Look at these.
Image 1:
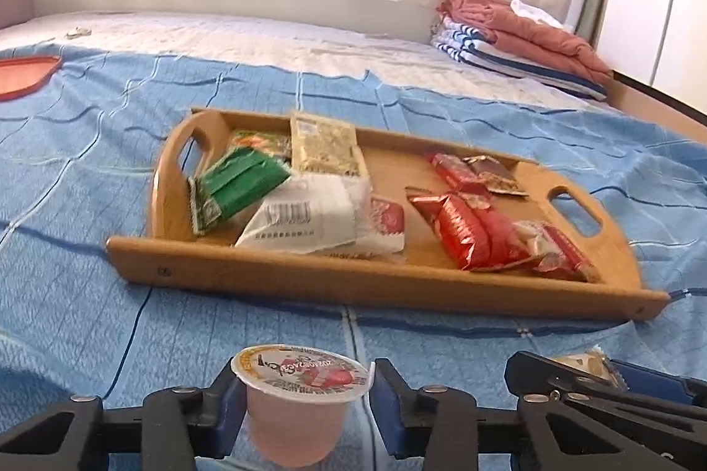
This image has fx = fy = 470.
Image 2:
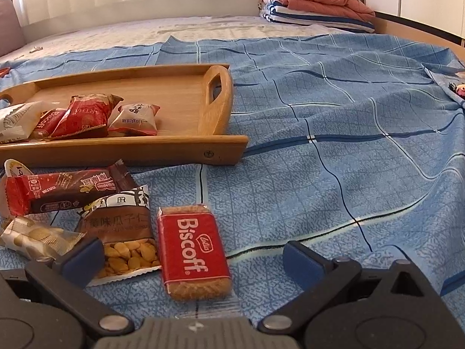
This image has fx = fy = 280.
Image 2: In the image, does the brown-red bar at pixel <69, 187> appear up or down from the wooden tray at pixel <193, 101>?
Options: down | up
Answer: down
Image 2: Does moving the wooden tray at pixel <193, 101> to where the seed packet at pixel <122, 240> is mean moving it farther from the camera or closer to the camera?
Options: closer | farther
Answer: closer
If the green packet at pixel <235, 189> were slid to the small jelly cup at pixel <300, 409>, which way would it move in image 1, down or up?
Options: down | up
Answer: down
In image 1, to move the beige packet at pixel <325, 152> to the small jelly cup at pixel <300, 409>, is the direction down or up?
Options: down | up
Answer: down
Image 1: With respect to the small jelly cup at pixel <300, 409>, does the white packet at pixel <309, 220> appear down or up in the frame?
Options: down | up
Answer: up
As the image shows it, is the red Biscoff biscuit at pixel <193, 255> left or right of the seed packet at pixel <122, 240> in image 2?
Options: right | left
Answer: right
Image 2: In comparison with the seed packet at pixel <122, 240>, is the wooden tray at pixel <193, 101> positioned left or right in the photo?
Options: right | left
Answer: right
